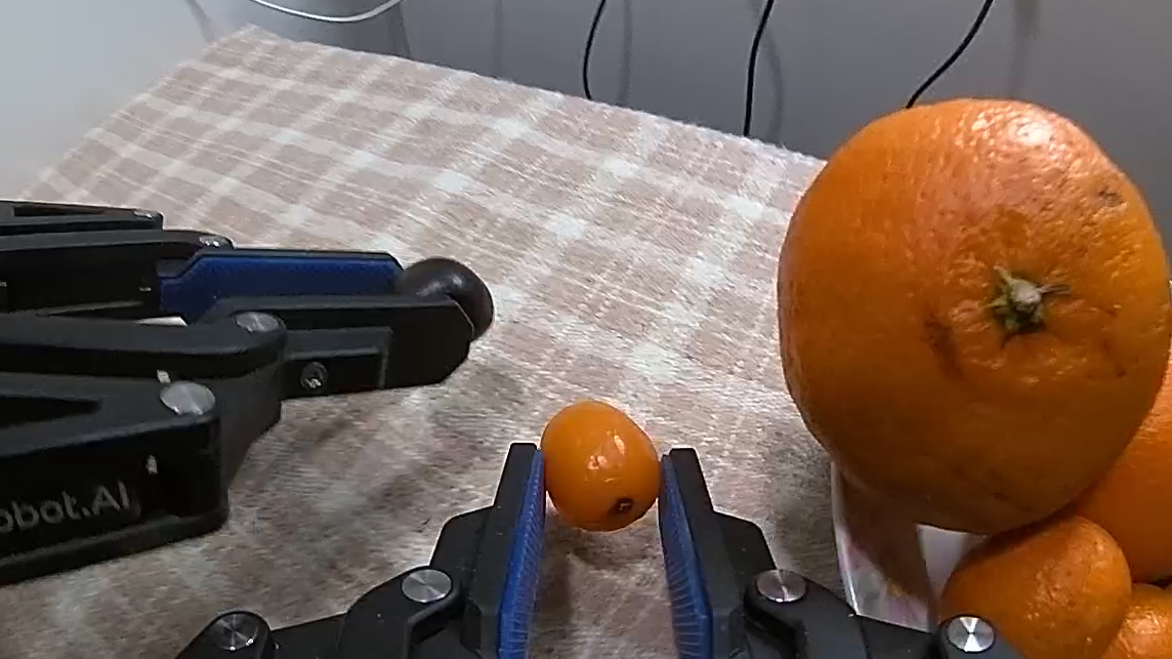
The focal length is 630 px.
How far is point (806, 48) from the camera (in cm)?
37.6
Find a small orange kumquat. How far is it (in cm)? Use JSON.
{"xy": [598, 466], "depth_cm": 11.5}
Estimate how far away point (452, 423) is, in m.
0.159
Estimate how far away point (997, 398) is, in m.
0.070
